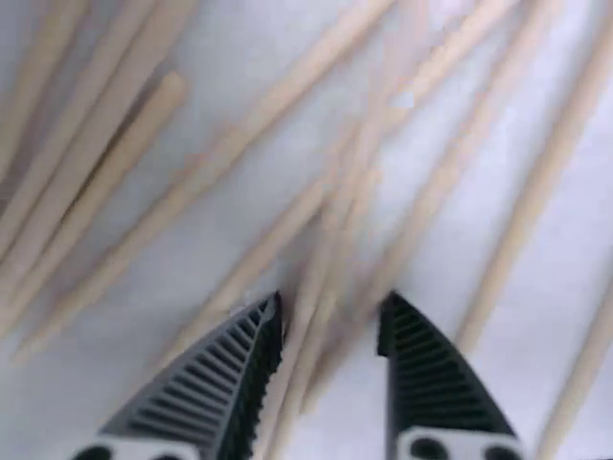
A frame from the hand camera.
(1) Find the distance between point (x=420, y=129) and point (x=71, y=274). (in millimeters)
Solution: 98 mm
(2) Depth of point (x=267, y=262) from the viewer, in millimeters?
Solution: 117 mm
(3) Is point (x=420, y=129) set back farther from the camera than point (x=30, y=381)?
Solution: No
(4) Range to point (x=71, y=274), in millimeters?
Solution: 117 mm
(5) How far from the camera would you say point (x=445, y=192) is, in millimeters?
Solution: 112 mm
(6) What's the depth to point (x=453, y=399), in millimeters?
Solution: 88 mm
